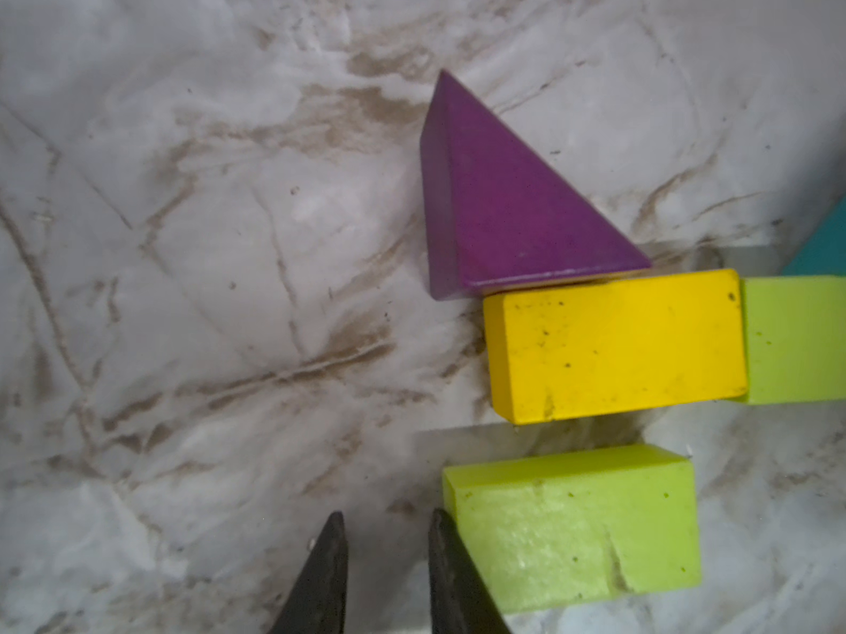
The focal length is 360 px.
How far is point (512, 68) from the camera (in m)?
0.101
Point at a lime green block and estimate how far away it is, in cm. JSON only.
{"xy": [577, 528], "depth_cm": 8.6}
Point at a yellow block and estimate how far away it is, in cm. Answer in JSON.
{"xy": [626, 345], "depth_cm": 8.7}
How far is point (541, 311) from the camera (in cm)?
8.6
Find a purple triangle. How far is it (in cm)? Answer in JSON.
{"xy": [516, 231], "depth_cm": 7.1}
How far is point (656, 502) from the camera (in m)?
0.087
